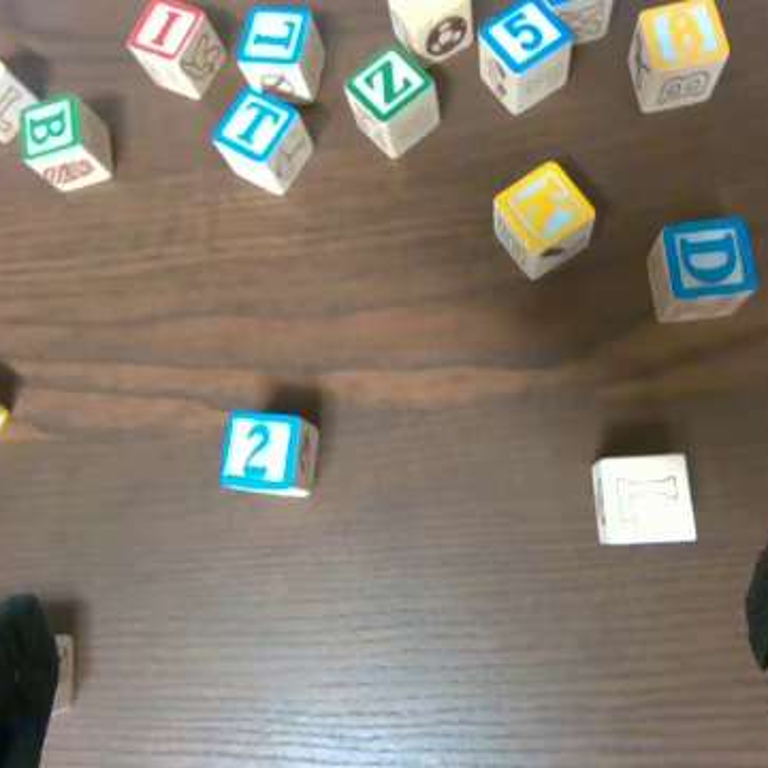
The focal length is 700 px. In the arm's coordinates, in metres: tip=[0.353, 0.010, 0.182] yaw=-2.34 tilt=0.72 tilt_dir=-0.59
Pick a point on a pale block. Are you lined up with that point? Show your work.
Pale block: pixel (643, 504)
Where the gripper would land if lowered vertically: (458, 598)
Gap right in the image ≈ 0.068 m
Gap up in the image ≈ 0.034 m
Image right, in the arm's axes = (cos(yaw), sin(yaw)) = (cos(-2.34), sin(-2.34)) = (-0.696, -0.718)
Image up, in the arm's axes = (-sin(yaw), cos(yaw)) = (0.718, -0.696)
Move = gap right × image right + gap up × image up = 0.068 × (-0.696, -0.718) + 0.034 × (0.718, -0.696) = (-0.023, -0.072) m
Goal = tip + move = (0.353, 0.010) + (-0.023, -0.072) = (0.330, -0.062) m
Length of the move = √((-0.023)² + (-0.072)²) = 0.076 m
Lined up (within 0.02 m)? 0.076 ≥ 0.02, so no
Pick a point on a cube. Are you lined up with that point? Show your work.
Cube: pixel (677, 56)
Where the gripper would land if lowered vertically: (458, 598)
Gap right in the image ≈ 0.095 m
Gap up in the image ≈ 0.213 m
Image right, in the arm's axes = (cos(yaw), sin(yaw)) = (cos(-2.34), sin(-2.34)) = (-0.696, -0.718)
Image up, in the arm's axes = (-sin(yaw), cos(yaw)) = (0.718, -0.696)
Move = gap right × image right + gap up × image up = 0.095 × (-0.696, -0.718) + 0.213 × (0.718, -0.696) = (0.087, -0.216) m
Goal = tip + move = (0.353, 0.010) + (0.087, -0.216) = (0.440, -0.206) m
Length of the move = √(0.087² + (-0.216)²) = 0.233 m
Lined up (within 0.02 m)? 0.233 ≥ 0.02, so no
